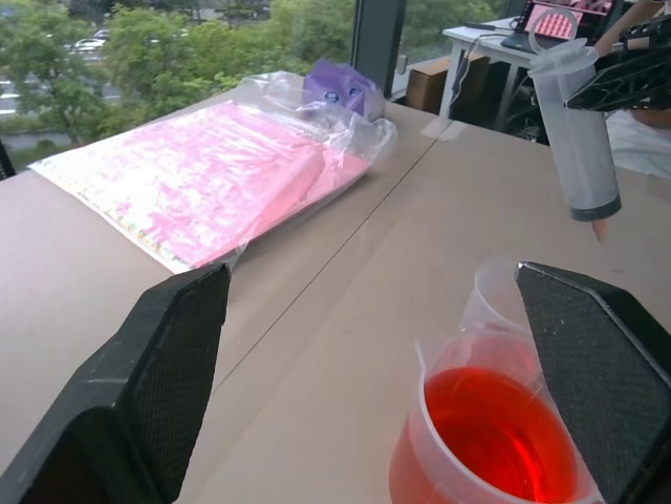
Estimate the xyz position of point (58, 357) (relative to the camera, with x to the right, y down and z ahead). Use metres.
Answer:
(-0.184, 0.069, 0.268)

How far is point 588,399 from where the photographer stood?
2.91 inches

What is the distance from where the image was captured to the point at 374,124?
0.56 metres

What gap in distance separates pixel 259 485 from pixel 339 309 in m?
0.14

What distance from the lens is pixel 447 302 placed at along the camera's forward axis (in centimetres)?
34.0

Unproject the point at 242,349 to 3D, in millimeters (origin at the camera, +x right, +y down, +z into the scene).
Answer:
(-66, 67, 288)

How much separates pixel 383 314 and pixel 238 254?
0.13 meters

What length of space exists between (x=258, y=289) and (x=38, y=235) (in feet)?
0.68

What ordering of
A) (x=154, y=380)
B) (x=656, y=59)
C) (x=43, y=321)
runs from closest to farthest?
(x=154, y=380) → (x=656, y=59) → (x=43, y=321)

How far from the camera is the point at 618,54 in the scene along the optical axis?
23.8cm

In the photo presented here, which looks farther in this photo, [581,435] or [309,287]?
[309,287]

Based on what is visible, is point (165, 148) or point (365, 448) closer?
point (365, 448)

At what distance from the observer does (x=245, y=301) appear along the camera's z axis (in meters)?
0.32

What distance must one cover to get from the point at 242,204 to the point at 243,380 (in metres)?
0.19

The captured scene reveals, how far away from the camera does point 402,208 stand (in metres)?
0.45

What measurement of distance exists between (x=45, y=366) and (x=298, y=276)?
187 millimetres

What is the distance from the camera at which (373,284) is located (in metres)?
0.35

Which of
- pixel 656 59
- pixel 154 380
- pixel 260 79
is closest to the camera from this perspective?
pixel 154 380

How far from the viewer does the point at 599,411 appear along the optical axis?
0.07 metres

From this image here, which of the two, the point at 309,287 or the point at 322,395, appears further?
the point at 309,287

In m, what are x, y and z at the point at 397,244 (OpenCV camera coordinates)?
(0.058, -0.008, 0.399)

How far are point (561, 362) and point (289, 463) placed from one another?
0.615ft

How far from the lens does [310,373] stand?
0.908ft
